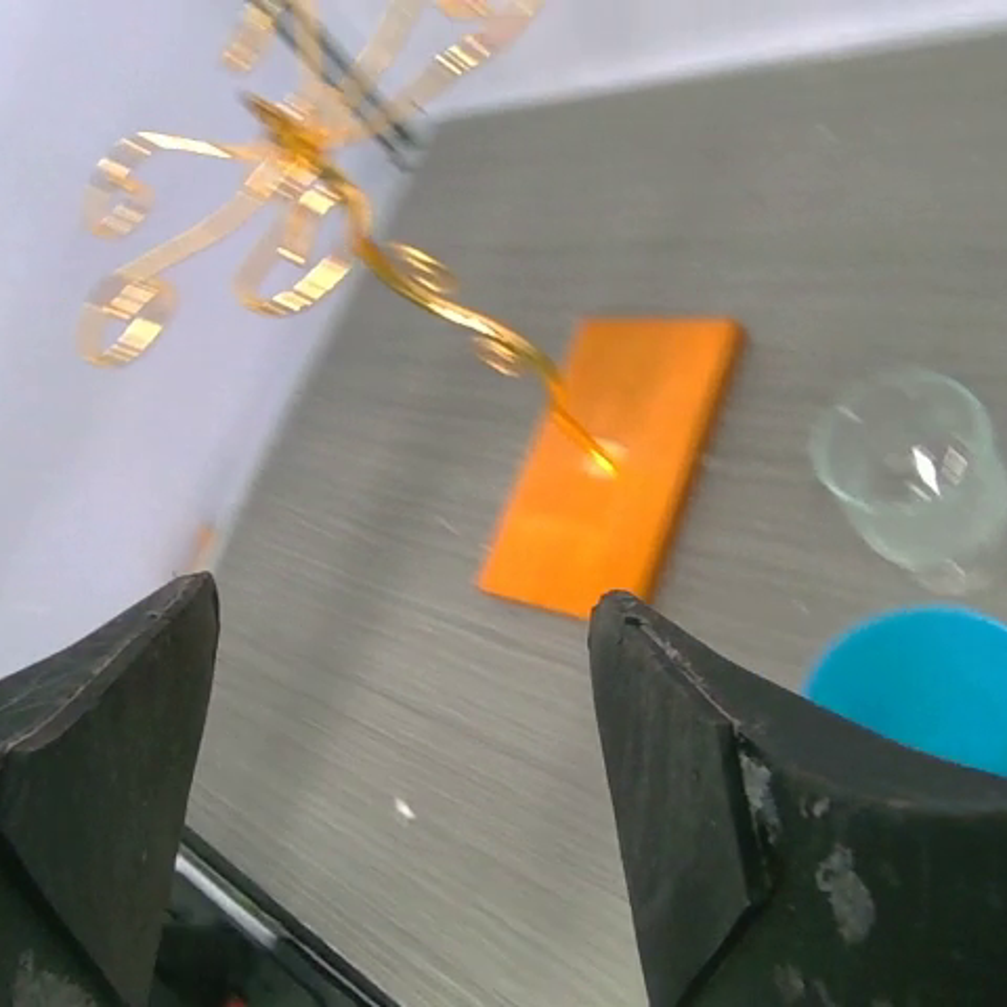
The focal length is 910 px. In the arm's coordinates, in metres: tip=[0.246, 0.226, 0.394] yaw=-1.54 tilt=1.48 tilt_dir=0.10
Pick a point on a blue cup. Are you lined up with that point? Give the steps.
Blue cup: pixel (932, 672)
Going straight down, the gripper lands at: (924, 916)
Gap right in the picture ≈ 0.047 m
Gap up in the picture ≈ 0.061 m
Picture right, in the arm's axes = (cos(yaw), sin(yaw)) = (cos(-1.54), sin(-1.54)) = (0.031, -1.000)
Picture up, in the arm's axes = (-sin(yaw), cos(yaw)) = (1.000, 0.031)
Move = gap right × picture right + gap up × picture up = 0.047 × (0.031, -1.000) + 0.061 × (1.000, 0.031) = (0.062, -0.045) m
New position = tip + move = (0.246, 0.226) + (0.062, -0.045) = (0.308, 0.181) m
Distance to move = √(0.062² + (-0.045)²) = 0.077 m
Lined up (within 0.02 m)? 0.077 ≥ 0.02, so no
